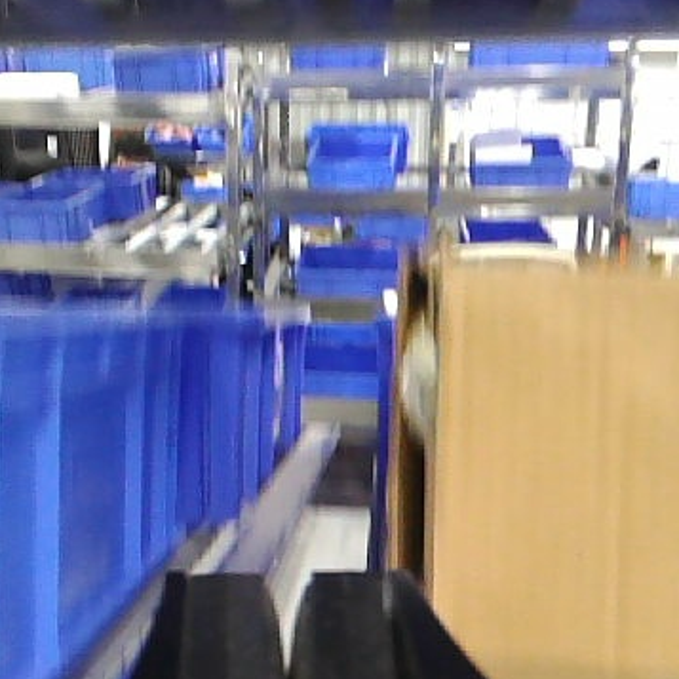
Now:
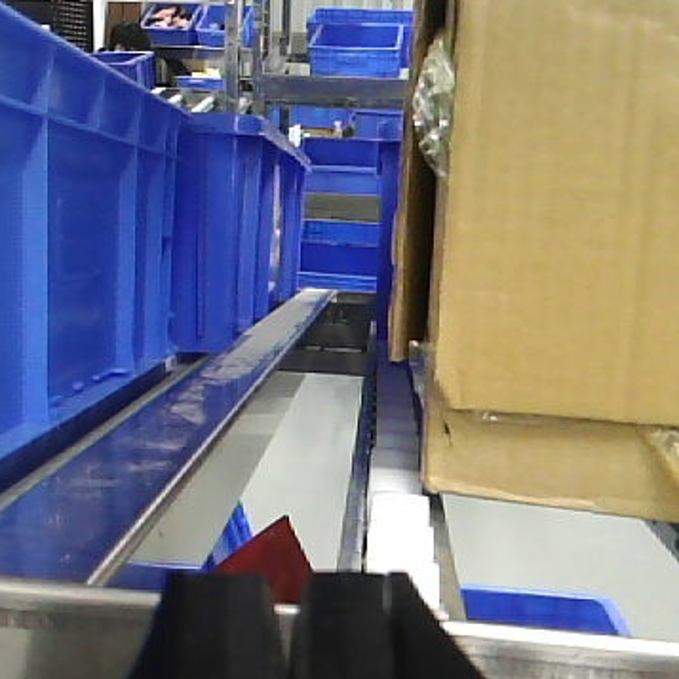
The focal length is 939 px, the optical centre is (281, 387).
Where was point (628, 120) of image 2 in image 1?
[600, 412]
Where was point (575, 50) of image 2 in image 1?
[547, 348]
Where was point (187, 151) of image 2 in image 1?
[191, 343]
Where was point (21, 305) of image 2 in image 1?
[33, 564]
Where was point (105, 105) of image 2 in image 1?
[113, 346]
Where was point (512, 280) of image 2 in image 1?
[499, 554]
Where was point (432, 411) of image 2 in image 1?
hidden
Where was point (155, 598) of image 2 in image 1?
out of view
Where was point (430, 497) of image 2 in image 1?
out of view
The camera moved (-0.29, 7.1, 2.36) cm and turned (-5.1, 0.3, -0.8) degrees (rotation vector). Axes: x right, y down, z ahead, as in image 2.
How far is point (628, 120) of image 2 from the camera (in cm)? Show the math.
Same point in image 1: (600, 412)
Lens distortion: small
Corrected for the turn = (600, 412) rotated by (5.1, -0.3, 0.8) degrees = (595, 333)
Shift in y = 333 − 120 = 213 px
Pixels from centre = 333 − 387 = -54 px
Depth = (focal length × move down − pixels from centre × move ahead) ÷ shift = (939 × 7.1 − (-54) × 2.36) ÷ 213 = (6666.9 − (-127.44)) ÷ 213 = 6794.34 ÷ 213 = 31.9 cm
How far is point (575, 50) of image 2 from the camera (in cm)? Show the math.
Same point in image 1: (547, 348)
Lens distortion: small
Corrected for the turn = (547, 348) rotated by (5.1, -0.3, 0.8) degrees = (545, 268)
Shift in y = 268 − 50 = 218 px
Pixels from centre = 268 − 387 = -119 px
Depth = (focal length × move down − pixels from centre × move ahead) ÷ shift = (939 × 7.1 − (-119) × 2.36) ÷ 218 = (6666.9 − (-280.84)) ÷ 218 = 6947.74 ÷ 218 = 31.9 cm
